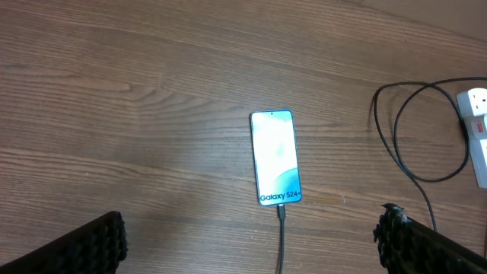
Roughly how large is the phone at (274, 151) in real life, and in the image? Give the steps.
Real size ≈ 15.5 cm
Edges: (270, 111), (280, 203)
Size in pixels = sqrt((280 - 270)^2 + (203 - 111)^2) = 93 px
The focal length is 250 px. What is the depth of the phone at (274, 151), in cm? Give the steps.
Depth = focal length * real size / size in pixels = 250 * 15.5 / 93 = 41.7 cm
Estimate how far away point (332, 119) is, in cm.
45.7
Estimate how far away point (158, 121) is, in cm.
39.3
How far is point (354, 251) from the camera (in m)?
0.435
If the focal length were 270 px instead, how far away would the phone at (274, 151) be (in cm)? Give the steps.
Depth = focal length * real size / size in pixels = 270 * 15.5 / 93 = 45.0 cm
